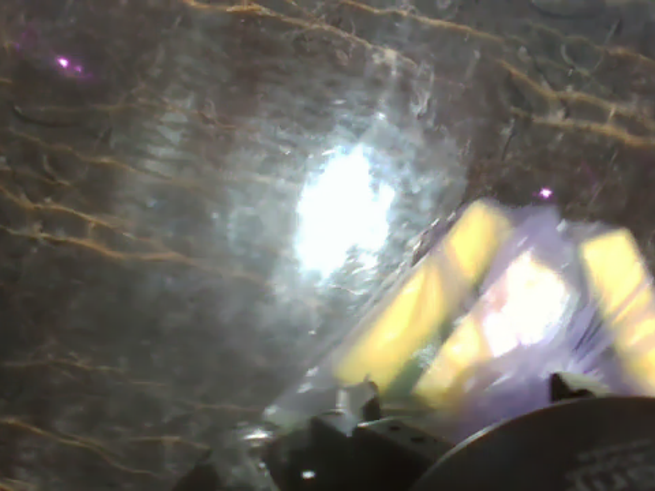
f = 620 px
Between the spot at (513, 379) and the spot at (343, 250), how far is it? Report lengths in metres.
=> 0.143 metres
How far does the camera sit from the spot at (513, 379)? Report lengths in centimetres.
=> 22.4 centimetres
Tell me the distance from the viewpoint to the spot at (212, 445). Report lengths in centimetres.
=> 33.7 centimetres
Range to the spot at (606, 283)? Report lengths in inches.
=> 10.4 inches
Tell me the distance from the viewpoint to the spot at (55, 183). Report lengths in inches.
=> 13.8 inches
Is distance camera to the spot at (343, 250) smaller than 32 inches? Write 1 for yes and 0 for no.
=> 1
